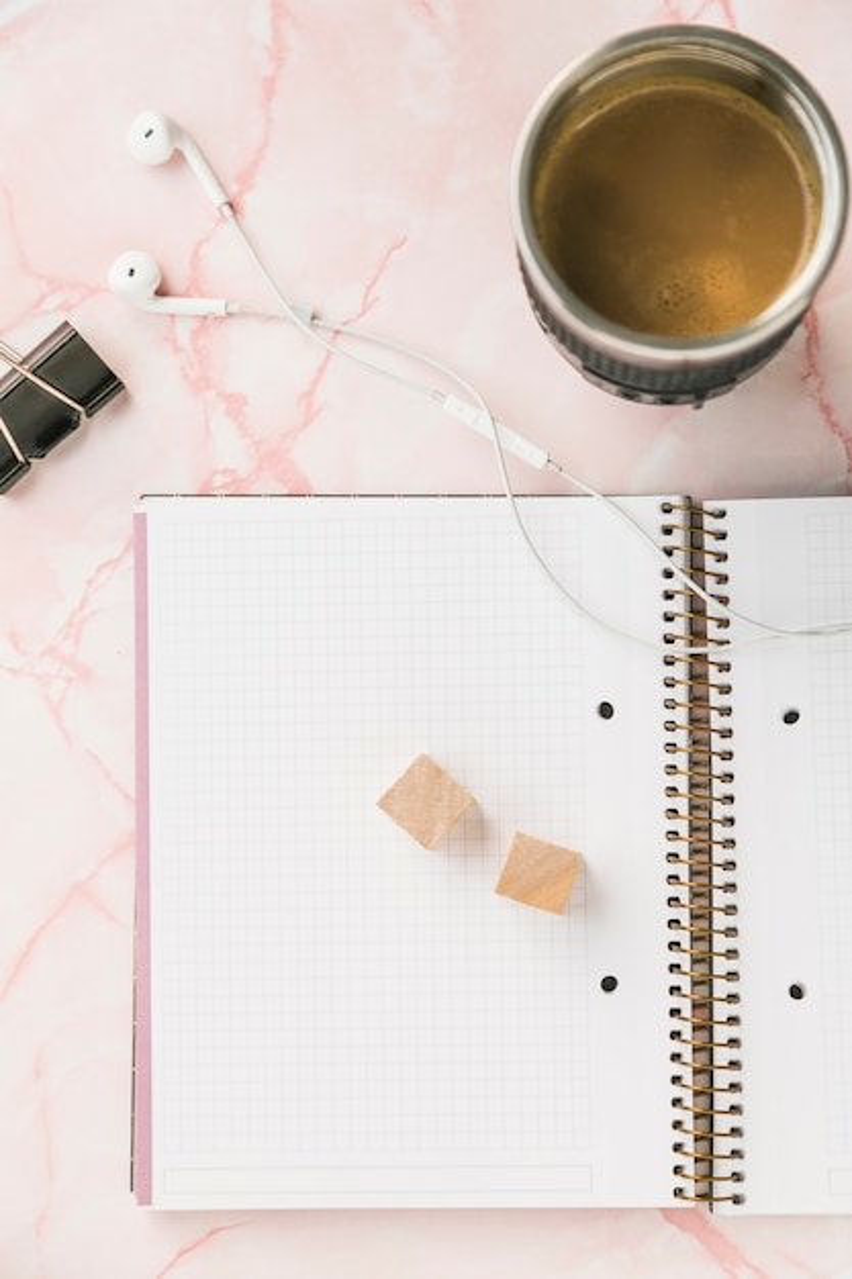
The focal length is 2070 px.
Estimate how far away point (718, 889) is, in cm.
59.7
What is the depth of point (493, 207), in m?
0.61
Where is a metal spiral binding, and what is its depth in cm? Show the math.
Pixel: (699, 871)
Endpoints: (687, 503), (712, 1202)
Apparent size = sqrt((712 - 687)^2 + (1202 - 503)^2) = 699 px
Physical size ≈ 20.2 cm
Depth = focal length * physical size / apparent size = 2070 * 20.2 / 699 = 59.8 cm
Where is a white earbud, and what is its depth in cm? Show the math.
Pixel: (146, 285)
Endpoints: (111, 268), (233, 313)
Apparent size = sqrt((233 - 111)^2 + (313 - 268)^2) = 130 px
Physical size ≈ 3.8 cm
Depth = focal length * physical size / apparent size = 2070 * 3.8 / 130 = 60.5 cm
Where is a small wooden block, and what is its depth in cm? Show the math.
Pixel: (426, 801)
Endpoints: (397, 779), (454, 824)
Apparent size = sqrt((454 - 397)^2 + (824 - 779)^2) = 73 px
Physical size ≈ 2.1 cm
Depth = focal length * physical size / apparent size = 2070 * 2.1 / 73 = 59.5 cm
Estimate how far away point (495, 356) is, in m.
0.61
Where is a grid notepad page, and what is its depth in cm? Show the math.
Pixel: (364, 922)
Endpoints: (376, 499), (413, 1198)
Apparent size = sqrt((413 - 376)^2 + (1198 - 499)^2) = 700 px
Physical size ≈ 20.4 cm
Depth = focal length * physical size / apparent size = 2070 * 20.4 / 700 = 60.3 cm
